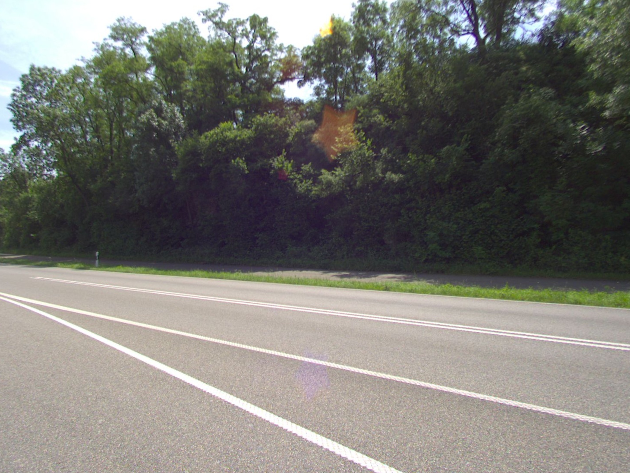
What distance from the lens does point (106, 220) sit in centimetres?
3874

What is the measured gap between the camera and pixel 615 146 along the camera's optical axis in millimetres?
16484

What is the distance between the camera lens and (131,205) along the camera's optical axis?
34.2 m

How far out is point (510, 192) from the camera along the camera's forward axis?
20851 mm

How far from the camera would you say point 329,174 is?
90.5 feet

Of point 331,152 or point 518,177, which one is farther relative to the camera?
point 331,152

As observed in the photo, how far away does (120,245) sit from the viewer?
37.7 meters

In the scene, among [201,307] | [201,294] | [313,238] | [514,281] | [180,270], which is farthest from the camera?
[180,270]

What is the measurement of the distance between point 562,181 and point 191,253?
2372 centimetres

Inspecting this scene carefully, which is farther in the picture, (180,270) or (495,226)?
(180,270)

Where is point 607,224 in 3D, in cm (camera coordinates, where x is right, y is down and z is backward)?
(1068, -43, -1691)

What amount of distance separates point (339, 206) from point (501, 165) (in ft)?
31.3

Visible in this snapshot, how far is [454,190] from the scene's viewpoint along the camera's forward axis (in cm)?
2058

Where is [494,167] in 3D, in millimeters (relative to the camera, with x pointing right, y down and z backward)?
(7523, -2843, -19014)

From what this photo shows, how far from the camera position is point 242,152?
26.8 metres

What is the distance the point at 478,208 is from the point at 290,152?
537 inches

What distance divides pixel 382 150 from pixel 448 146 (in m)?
4.09

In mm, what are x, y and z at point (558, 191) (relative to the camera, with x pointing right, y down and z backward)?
(9229, -1685, -17399)

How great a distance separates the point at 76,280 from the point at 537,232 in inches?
822

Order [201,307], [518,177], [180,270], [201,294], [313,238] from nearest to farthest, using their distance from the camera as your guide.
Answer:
[201,307] → [201,294] → [518,177] → [313,238] → [180,270]

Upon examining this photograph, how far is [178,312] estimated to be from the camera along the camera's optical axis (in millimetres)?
9671

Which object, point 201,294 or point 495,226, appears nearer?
point 201,294

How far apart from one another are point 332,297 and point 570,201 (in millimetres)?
10848
